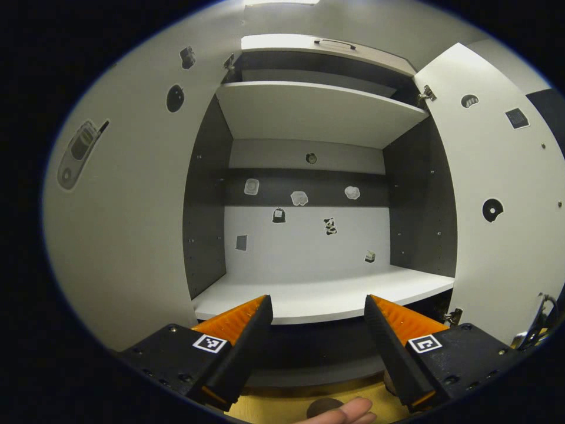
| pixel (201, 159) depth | 0.312 m |
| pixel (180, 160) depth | 0.202 m |
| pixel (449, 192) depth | 0.254 m |
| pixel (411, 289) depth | 0.244 m |
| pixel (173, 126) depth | 0.169 m |
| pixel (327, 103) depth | 0.336 m |
